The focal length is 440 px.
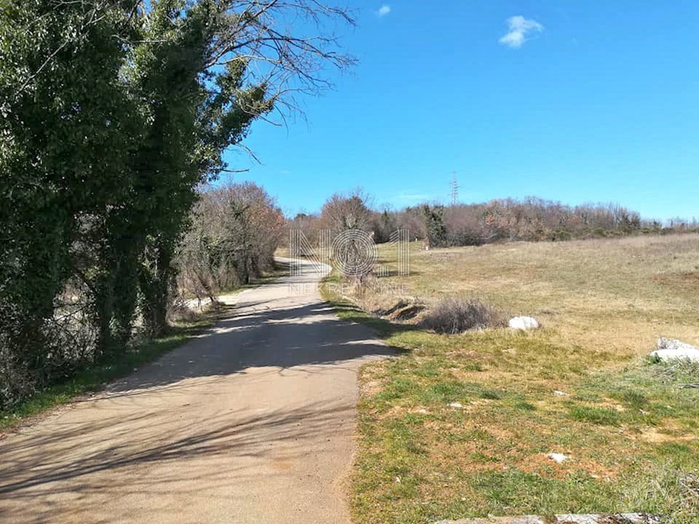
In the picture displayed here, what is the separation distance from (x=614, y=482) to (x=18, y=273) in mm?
8422

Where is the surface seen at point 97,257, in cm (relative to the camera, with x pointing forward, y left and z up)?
(972, 559, 11)

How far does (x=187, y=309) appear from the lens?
16.2 metres

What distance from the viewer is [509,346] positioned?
10.8 m

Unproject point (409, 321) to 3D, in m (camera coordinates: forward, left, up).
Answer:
(15.30, -2.09, -2.07)

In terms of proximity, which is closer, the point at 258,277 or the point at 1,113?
the point at 1,113

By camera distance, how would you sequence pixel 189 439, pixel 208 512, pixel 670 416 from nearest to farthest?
pixel 208 512
pixel 189 439
pixel 670 416

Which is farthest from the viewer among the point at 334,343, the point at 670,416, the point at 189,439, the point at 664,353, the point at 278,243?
the point at 278,243

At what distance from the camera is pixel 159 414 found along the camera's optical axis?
5855mm

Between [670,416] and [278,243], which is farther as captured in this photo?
[278,243]

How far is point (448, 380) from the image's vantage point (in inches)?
297

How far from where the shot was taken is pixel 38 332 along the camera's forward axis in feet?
23.9

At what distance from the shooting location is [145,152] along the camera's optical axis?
10258mm

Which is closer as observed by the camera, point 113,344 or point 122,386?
point 122,386

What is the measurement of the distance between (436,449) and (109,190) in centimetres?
760

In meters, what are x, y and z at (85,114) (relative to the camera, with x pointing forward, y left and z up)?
(7.35, 4.42, 2.48)

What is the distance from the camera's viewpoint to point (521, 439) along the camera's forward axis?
4895 mm

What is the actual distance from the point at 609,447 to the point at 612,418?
3.61 ft

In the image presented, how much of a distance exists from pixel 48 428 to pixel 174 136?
6.86 meters

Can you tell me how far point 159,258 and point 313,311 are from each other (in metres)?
6.27

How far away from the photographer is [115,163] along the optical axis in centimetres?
809

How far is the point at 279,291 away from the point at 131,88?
57.8ft

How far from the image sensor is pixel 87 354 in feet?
28.3
